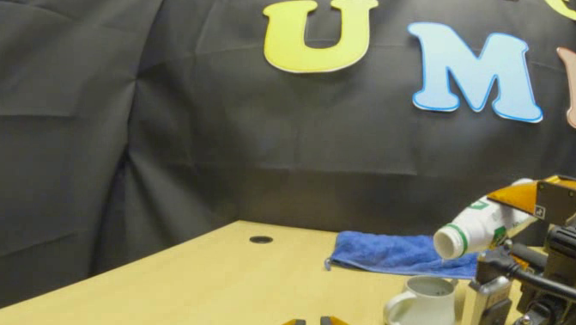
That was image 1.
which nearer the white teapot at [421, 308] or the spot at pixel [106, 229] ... The white teapot at [421, 308]
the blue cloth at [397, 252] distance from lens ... 508 mm
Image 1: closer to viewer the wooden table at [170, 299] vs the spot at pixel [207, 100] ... The wooden table at [170, 299]
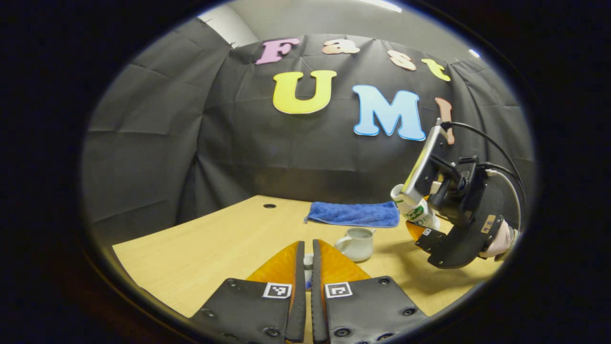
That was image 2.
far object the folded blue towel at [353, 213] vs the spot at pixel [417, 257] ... The folded blue towel at [353, 213]
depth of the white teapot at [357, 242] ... 293 mm
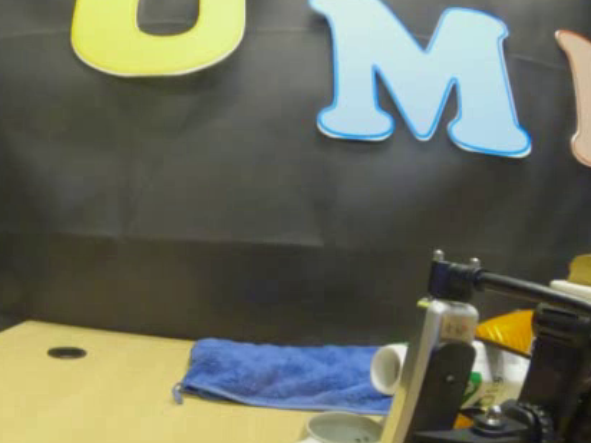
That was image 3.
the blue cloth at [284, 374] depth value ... 557 mm
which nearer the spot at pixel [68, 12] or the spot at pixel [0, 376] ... The spot at pixel [0, 376]
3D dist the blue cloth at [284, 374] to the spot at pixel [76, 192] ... 485 mm
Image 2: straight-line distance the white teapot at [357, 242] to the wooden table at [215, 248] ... 341 mm
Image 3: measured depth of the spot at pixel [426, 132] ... 773 mm
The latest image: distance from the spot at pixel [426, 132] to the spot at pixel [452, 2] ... 342 mm
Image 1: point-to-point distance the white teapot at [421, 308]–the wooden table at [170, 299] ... 348 mm
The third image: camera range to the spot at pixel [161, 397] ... 497 mm
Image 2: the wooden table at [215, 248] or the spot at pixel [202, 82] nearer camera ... The wooden table at [215, 248]
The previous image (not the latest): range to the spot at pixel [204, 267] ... 208 mm
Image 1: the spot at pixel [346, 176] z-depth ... 744 mm
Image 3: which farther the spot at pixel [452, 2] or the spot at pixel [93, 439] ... The spot at pixel [452, 2]
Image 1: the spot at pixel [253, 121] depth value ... 813 mm
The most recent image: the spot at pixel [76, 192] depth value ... 726 mm
